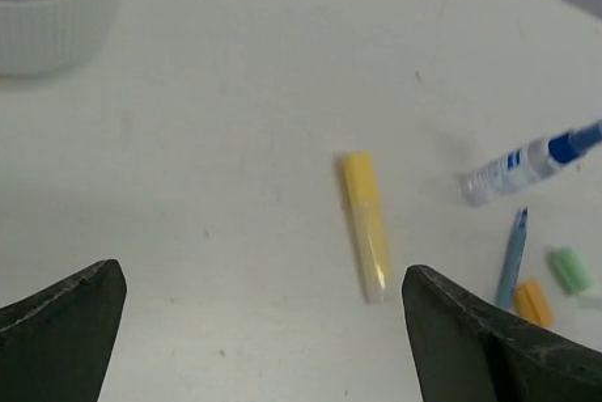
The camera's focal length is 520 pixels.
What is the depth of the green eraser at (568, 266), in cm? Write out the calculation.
Real size ≈ 4.3 cm
Opposite edges: (558, 249), (583, 291)
Apparent size = √((583 - 558)² + (291 - 249)²) = 49 px
Distance from the camera = focal length × real size / apparent size = 520 × 4.3 / 49 = 45.6 cm
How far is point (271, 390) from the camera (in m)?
0.343
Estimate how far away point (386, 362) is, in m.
0.382
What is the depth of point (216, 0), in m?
0.414
